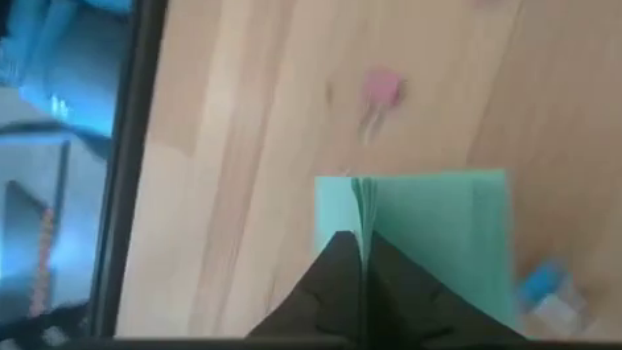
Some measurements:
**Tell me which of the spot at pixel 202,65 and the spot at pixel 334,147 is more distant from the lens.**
the spot at pixel 202,65

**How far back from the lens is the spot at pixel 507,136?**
14.8 centimetres

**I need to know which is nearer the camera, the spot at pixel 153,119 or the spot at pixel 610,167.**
the spot at pixel 610,167

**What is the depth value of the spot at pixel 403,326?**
6.6 centimetres

